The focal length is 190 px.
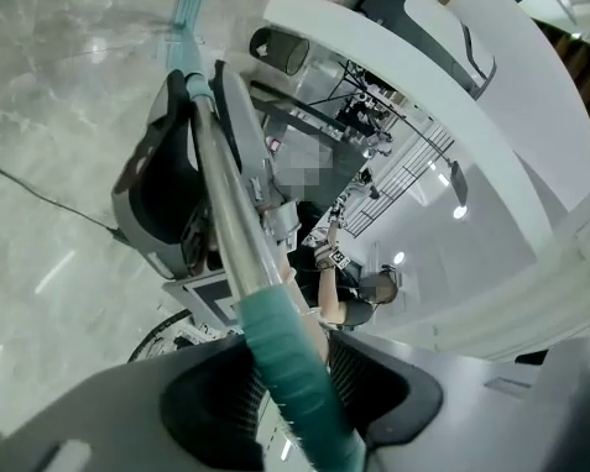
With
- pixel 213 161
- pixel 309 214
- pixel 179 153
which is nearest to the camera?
pixel 213 161

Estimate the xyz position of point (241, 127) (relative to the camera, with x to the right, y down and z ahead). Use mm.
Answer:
(-39, -80, 124)

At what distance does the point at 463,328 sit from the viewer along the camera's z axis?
1.47 meters

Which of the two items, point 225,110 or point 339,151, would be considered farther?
point 339,151

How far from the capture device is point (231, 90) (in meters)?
0.11

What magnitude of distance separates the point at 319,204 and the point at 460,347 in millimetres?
2161

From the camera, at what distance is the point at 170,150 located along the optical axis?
11.4 cm

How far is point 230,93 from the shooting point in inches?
4.34

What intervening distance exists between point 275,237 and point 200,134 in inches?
3.86

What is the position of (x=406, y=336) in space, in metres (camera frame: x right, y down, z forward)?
(1.501, 1.355, 2.090)

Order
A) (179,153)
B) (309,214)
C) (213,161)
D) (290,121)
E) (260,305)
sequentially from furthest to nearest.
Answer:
(309,214), (290,121), (179,153), (213,161), (260,305)

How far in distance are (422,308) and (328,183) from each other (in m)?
2.23

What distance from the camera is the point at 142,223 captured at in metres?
0.10

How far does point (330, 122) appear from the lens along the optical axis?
1.10 meters

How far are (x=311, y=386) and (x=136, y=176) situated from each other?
0.487 feet

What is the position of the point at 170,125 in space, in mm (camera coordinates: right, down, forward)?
(-86, -77, 106)

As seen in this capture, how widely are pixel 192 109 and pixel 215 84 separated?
30 mm

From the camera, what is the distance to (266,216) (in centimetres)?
15.0

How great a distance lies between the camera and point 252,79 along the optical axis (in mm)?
1056

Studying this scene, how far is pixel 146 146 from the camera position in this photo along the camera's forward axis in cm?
10.1

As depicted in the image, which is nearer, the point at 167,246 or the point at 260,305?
the point at 260,305

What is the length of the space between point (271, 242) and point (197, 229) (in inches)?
2.32

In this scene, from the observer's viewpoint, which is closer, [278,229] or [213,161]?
[213,161]
